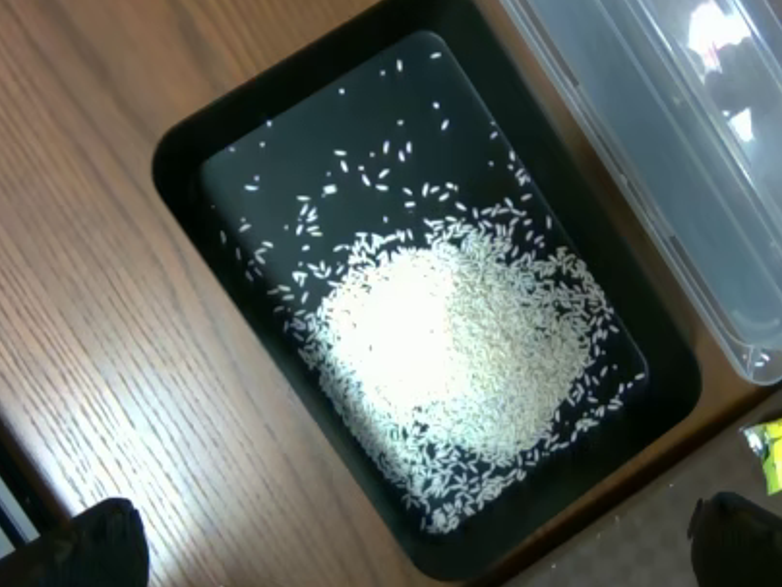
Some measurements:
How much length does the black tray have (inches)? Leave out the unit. 11.4
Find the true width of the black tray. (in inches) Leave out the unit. 7.8
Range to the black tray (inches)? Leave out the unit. 13.6
